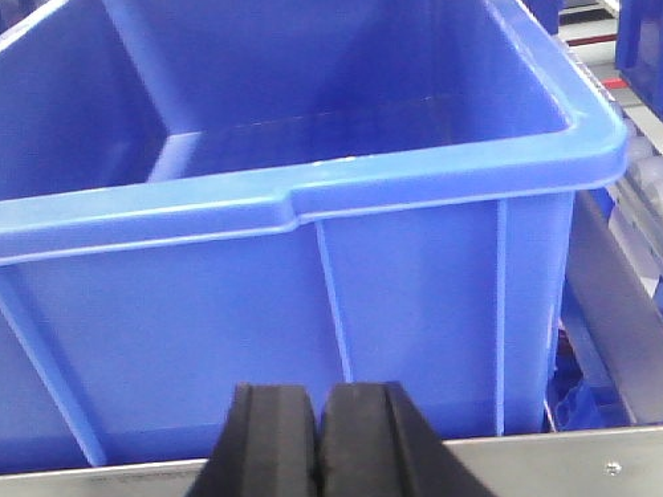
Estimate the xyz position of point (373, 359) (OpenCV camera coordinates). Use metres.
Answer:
(0.019, 0.050, 0.295)

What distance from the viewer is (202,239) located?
23.8cm

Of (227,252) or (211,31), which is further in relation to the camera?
(211,31)

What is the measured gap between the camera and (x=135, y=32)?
663 mm

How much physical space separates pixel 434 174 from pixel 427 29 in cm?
46.6

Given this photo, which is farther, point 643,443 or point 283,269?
point 643,443

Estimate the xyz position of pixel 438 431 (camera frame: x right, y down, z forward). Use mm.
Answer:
(52, 90, 324)

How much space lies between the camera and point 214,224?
23.5cm

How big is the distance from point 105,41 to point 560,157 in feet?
1.756

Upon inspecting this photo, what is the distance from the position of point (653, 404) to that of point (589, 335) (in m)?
0.056

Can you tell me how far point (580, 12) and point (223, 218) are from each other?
97.4 cm

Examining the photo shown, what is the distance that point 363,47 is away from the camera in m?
0.660

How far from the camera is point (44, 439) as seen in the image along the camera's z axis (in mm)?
331

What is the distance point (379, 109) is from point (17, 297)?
1.573ft

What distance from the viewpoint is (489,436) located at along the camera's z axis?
0.326m

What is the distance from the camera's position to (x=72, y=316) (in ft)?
0.918

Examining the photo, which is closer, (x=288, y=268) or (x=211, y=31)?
(x=288, y=268)

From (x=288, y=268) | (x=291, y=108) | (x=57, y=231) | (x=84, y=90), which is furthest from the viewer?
(x=291, y=108)

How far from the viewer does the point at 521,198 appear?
0.239m

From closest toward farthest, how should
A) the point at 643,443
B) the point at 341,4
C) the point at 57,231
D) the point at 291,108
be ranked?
1. the point at 57,231
2. the point at 643,443
3. the point at 341,4
4. the point at 291,108

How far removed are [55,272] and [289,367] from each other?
4.28 inches

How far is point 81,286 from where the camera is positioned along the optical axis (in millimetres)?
269

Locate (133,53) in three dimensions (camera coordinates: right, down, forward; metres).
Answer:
(-0.204, -0.201, 0.673)
